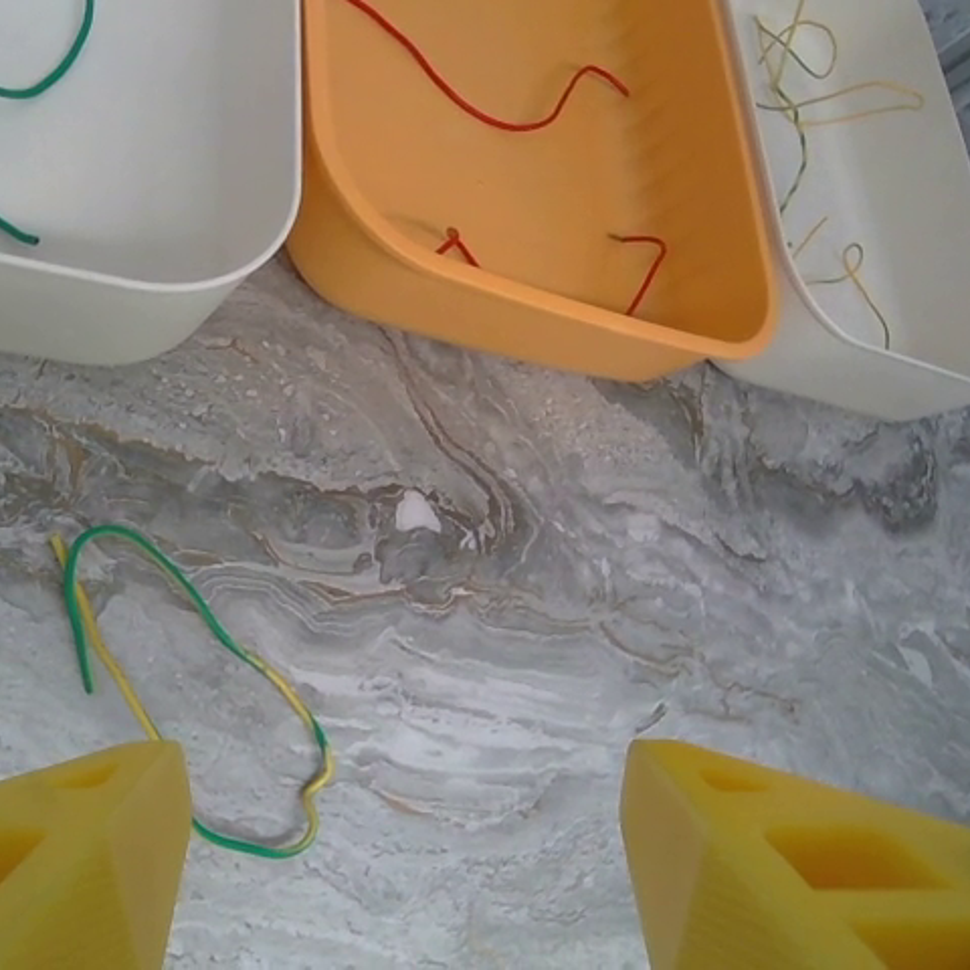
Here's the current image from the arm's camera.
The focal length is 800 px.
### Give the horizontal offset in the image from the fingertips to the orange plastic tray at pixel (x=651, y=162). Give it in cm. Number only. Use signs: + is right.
13.9

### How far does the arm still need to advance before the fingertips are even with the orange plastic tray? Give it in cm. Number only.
41.2

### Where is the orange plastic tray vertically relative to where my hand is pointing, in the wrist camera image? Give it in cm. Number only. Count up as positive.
4.5

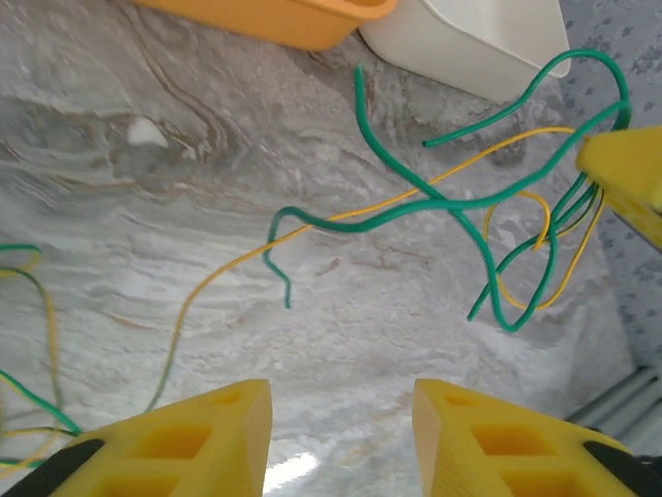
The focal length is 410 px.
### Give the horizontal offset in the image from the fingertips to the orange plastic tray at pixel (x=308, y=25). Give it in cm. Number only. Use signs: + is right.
-2.3

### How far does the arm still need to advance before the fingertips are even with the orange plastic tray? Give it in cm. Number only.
24.4

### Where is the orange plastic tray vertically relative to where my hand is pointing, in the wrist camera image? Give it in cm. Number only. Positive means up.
9.1

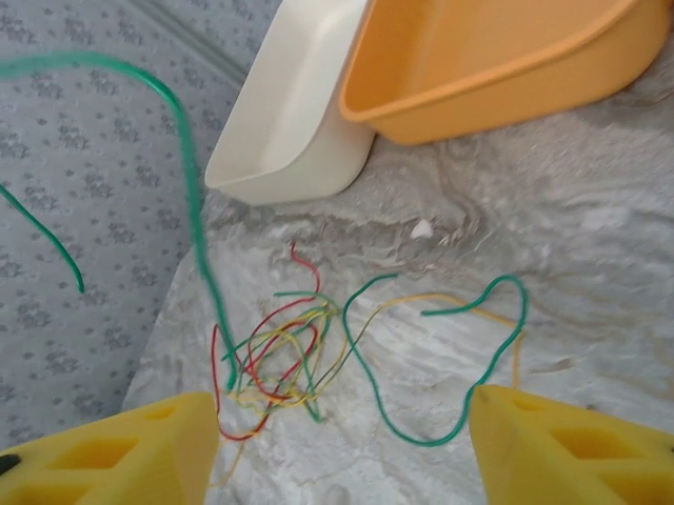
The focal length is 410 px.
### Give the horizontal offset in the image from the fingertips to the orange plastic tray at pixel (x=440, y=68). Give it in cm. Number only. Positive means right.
10.0

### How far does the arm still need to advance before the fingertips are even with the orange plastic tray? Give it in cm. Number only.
36.5

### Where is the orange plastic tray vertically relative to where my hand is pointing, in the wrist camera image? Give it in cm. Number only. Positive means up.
6.4

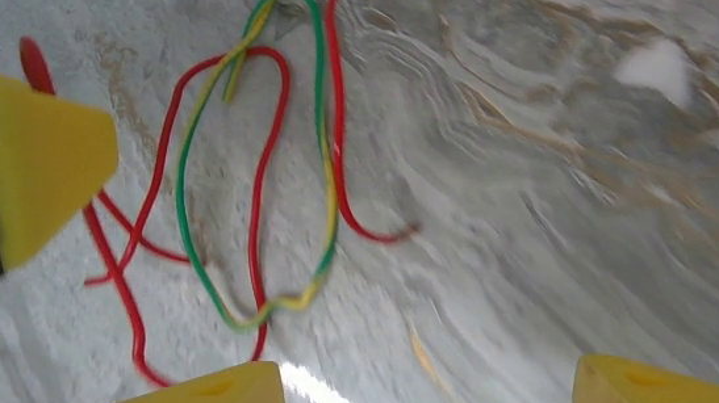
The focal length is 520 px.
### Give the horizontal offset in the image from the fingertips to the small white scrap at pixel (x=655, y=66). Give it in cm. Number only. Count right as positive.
6.8

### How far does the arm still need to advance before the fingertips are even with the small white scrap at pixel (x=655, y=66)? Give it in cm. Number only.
8.3

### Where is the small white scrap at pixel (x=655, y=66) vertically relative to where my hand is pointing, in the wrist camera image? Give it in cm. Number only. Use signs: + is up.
4.0

